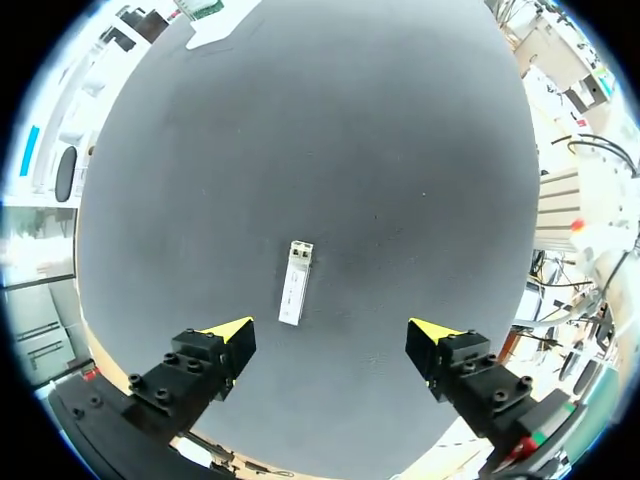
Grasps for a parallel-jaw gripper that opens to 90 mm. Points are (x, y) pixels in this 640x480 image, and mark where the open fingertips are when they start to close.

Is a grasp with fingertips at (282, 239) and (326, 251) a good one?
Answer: Yes

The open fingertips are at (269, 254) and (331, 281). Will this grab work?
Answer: Yes

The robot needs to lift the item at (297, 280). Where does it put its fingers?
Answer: [[270, 277], [323, 290]]

